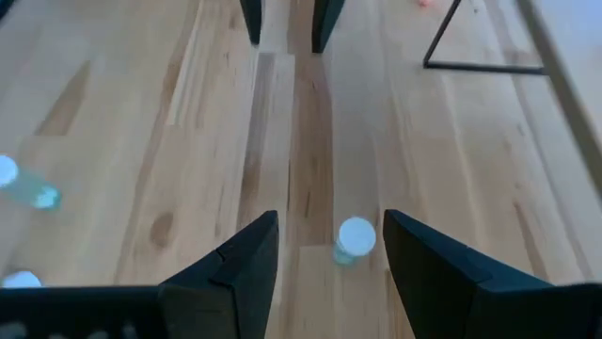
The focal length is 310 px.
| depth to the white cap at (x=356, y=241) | 21.0 cm |
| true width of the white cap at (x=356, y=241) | 2.6 cm |
